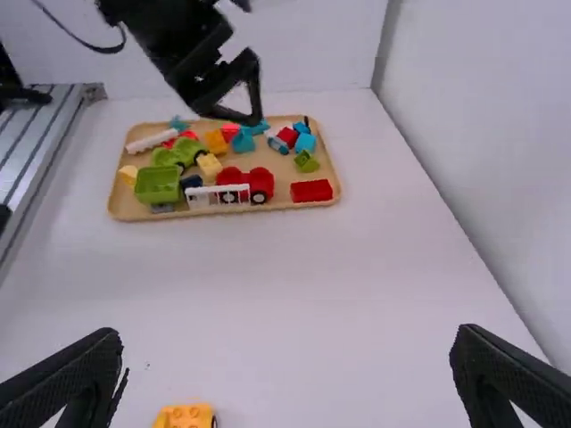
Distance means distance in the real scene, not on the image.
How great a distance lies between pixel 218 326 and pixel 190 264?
105 mm

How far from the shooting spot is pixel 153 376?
0.39 m

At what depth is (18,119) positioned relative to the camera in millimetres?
657

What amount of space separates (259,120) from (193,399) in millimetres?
299

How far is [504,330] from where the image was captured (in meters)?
0.44

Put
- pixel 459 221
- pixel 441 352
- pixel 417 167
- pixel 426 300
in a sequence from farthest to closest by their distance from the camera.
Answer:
pixel 417 167 > pixel 459 221 > pixel 426 300 > pixel 441 352

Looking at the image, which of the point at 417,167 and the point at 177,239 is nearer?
the point at 177,239

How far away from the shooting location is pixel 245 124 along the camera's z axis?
1.096 ft

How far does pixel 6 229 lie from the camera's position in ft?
1.55

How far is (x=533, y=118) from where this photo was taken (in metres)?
0.45

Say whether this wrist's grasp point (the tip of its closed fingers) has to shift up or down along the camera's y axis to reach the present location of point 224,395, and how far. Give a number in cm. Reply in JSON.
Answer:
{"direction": "down", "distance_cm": 15.7}

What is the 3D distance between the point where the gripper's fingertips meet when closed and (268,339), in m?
0.34

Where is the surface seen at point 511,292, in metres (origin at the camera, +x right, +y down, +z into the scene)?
(0.323, 0.107, 0.497)

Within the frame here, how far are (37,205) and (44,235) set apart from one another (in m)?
0.07

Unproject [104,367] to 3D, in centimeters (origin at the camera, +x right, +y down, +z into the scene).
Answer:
(-4.6, 3.8, 8.7)

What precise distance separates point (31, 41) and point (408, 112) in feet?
2.56

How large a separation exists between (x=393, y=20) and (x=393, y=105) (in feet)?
0.62

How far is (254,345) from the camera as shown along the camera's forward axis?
0.41 m

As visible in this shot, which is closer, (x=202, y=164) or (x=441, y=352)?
(x=441, y=352)

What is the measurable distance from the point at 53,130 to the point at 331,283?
57.2 cm

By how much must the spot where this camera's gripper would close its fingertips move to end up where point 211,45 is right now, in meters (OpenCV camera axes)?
(-0.059, -0.167, 0.171)

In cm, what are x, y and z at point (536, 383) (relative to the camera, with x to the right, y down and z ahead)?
(4.6, 3.1, 6.4)

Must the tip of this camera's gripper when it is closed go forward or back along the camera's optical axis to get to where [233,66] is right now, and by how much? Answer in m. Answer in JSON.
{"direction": "forward", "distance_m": 0.181}

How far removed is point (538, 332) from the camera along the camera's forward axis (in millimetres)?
456

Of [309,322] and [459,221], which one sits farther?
[459,221]

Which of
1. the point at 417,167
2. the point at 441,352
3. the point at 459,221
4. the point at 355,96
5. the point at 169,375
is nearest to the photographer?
the point at 169,375

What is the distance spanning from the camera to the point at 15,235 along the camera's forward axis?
0.49 metres
